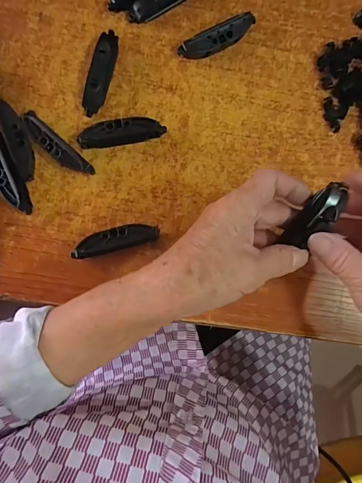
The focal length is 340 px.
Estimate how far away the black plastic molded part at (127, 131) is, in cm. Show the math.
Edges: (76, 141), (166, 127)
Physical size ≈ 8.7 cm
Size in pixels = √((166 - 76)² + (141 - 127)²) = 91 px
Distance = focal length · physical size / size in pixels = 340 · 8.7 / 91 = 32.5 cm
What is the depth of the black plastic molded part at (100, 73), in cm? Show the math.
Edges: (112, 30), (88, 117)
Physical size ≈ 8.6 cm
Size in pixels = √((112 - 88)² + (117 - 30)²) = 90 px
Distance = focal length · physical size / size in pixels = 340 · 8.6 / 90 = 32.5 cm
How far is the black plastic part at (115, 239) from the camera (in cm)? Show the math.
Edges: (70, 253), (159, 230)
Physical size ≈ 8.7 cm
Size in pixels = √((159 - 70)² + (253 - 230)²) = 92 px
Distance = focal length · physical size / size in pixels = 340 · 8.7 / 92 = 32.2 cm
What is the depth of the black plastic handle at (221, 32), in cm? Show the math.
Edges: (179, 54), (255, 19)
Physical size ≈ 8.3 cm
Size in pixels = √((255 - 179)² + (54 - 19)²) = 84 px
Distance = focal length · physical size / size in pixels = 340 · 8.3 / 84 = 33.6 cm
